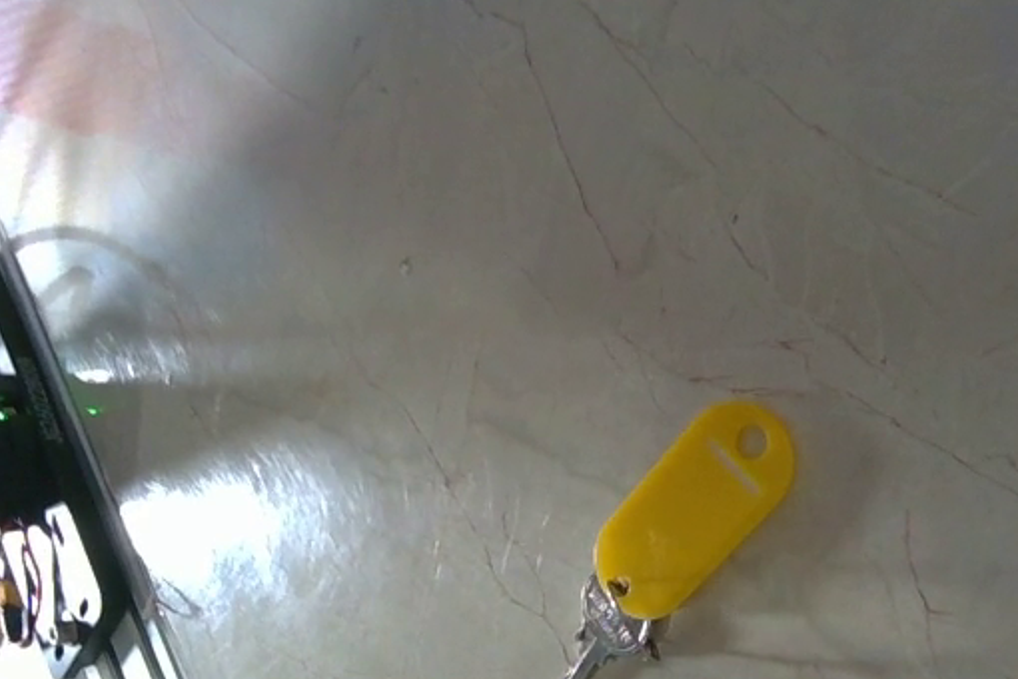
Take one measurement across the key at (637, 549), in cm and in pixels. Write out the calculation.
Actual size ≈ 2.2 cm
Endpoints: (605, 523), (692, 592)
Size in pixels = sqrt((692 - 605)^2 + (592 - 523)^2) = 111 px
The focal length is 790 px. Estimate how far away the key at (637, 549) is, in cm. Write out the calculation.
Depth = focal length * actual size / size in pixels = 790 * 2.2 / 111 = 15.7 cm
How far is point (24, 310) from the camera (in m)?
0.343
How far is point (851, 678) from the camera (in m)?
0.134
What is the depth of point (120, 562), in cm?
30.4
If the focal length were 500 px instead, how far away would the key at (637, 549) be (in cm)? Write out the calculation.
Depth = focal length * actual size / size in pixels = 500 * 2.2 / 111 = 9.9 cm
